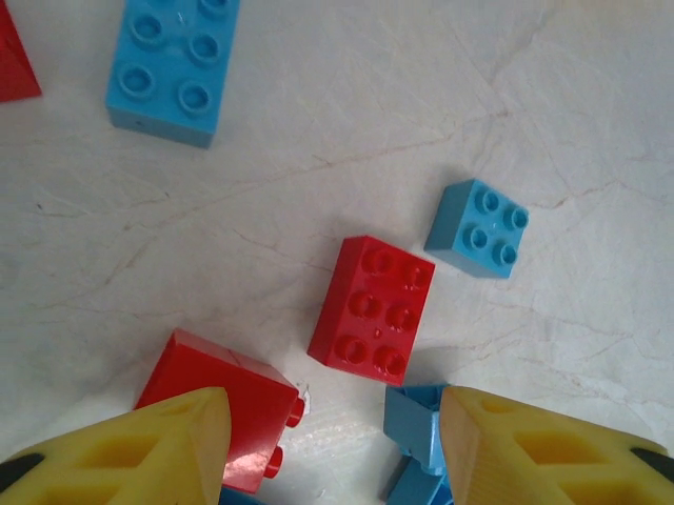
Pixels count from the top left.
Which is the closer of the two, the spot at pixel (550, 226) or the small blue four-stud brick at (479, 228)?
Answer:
the small blue four-stud brick at (479, 228)
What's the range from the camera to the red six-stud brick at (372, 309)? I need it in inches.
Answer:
~6 in
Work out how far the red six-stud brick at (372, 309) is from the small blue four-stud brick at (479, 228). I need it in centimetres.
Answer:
~5 cm
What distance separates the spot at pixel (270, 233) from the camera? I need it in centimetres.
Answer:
~15 cm
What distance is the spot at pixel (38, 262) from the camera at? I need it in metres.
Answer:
~0.13 m
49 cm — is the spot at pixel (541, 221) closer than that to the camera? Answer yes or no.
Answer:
yes
